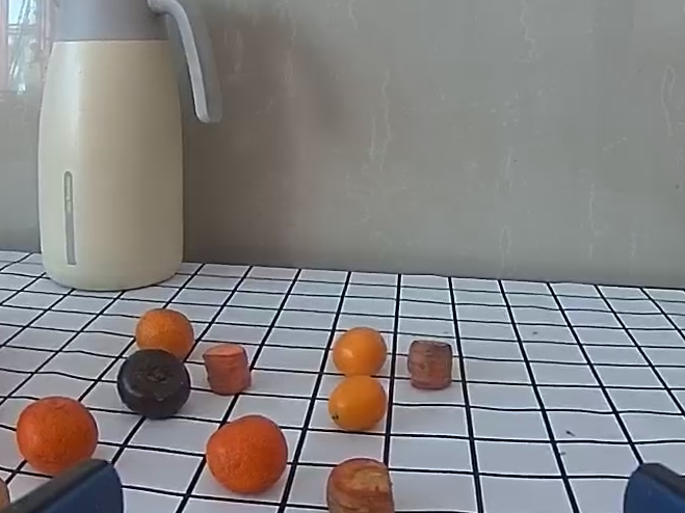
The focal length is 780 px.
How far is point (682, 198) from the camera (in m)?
0.73
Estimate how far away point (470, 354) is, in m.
0.55
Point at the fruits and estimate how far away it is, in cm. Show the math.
Position in the image: (247, 454)
Edges: (205, 455), (287, 455)
Span in the image = 287 - 205 = 82 px
Actual span ≈ 3.9 cm
Depth = focal length · actual span / span in the image = 780 · 3.9 / 82 = 37.1 cm
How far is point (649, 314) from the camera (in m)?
0.65
